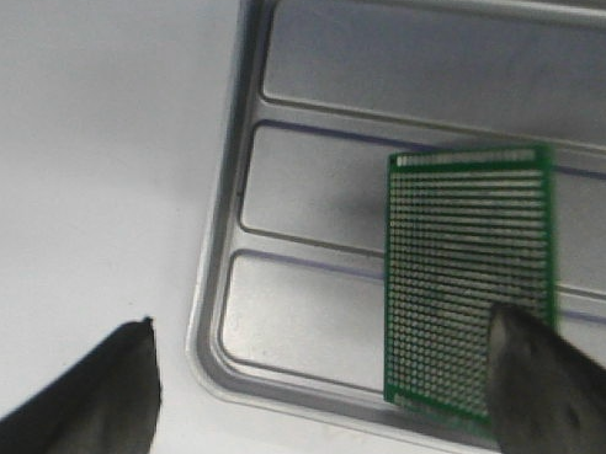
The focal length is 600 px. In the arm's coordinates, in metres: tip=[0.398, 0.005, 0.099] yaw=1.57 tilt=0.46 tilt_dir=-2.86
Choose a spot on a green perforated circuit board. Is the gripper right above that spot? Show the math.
Green perforated circuit board: pixel (462, 270)
Going straight down, the gripper lands at: (352, 313)
Gap right in the picture ≈ 0.034 m
Gap up in the picture ≈ 0.013 m
Picture right, in the arm's axes = (cos(yaw), sin(yaw)) = (cos(1.57), sin(1.57)) = (0.001, 1.000)
Picture up, in the arm's axes = (-sin(yaw), cos(yaw)) = (-1.000, 0.001)
Move = gap right × picture right + gap up × picture up = 0.034 × (0.001, 1.000) + 0.013 × (-1.000, 0.001) = (-0.013, 0.034) m
Target = tip + move = (0.398, 0.005) + (-0.013, 0.034) = (0.385, 0.039) m
Length of the move = √((-0.013)² + 0.034²) = 0.036 m
Lined up (within 0.02 m)? 0.036 ≥ 0.02, so no
